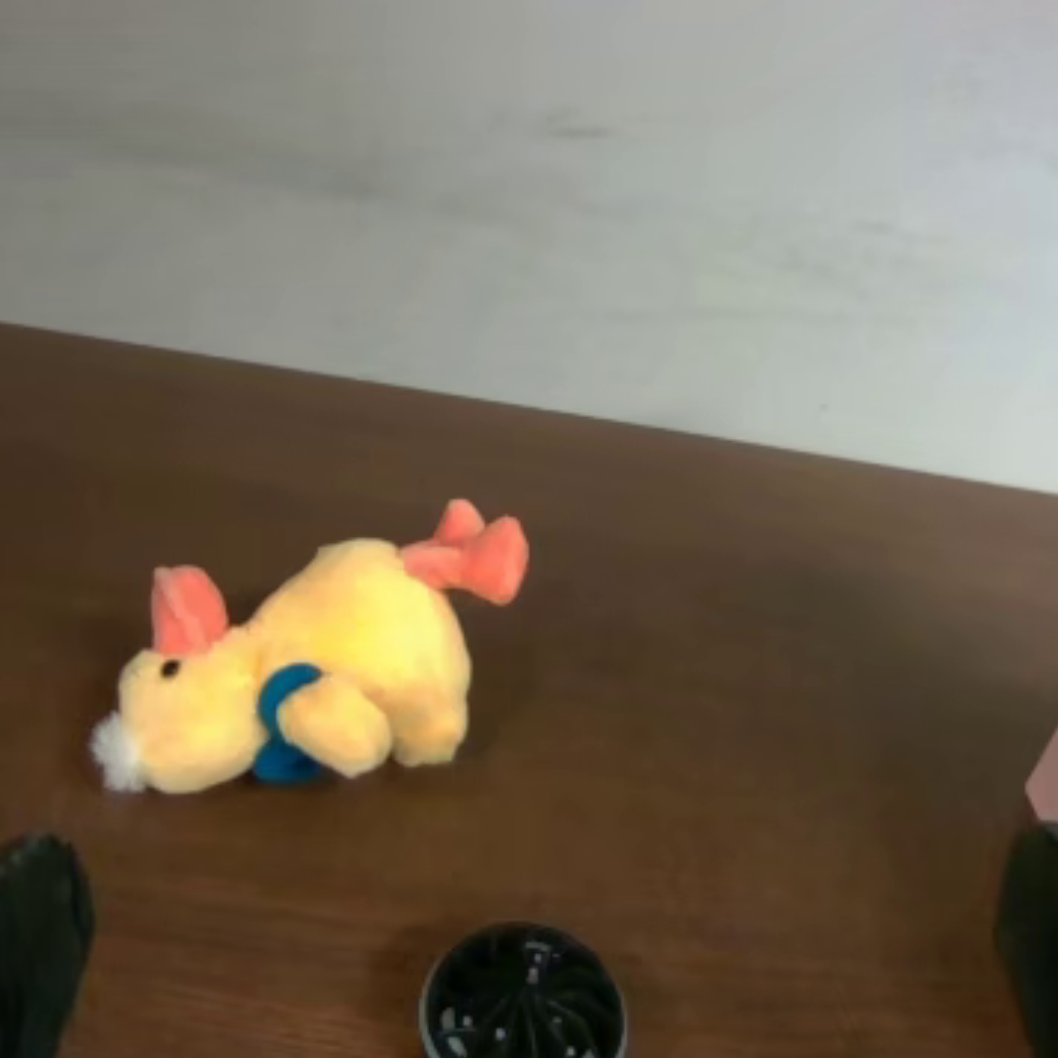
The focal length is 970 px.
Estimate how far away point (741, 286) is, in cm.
57.0
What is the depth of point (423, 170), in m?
0.551
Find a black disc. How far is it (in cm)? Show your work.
Pixel: (524, 1008)
Opposite edges: (423, 997), (619, 997)
Size in pixels = 619 - 423 = 196 px
True size: about 5.0 cm
Depth = focal length * true size / size in pixels = 970 * 5.0 / 196 = 24.7 cm
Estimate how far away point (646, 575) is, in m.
0.467
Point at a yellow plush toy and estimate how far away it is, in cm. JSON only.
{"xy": [286, 696], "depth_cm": 30.0}
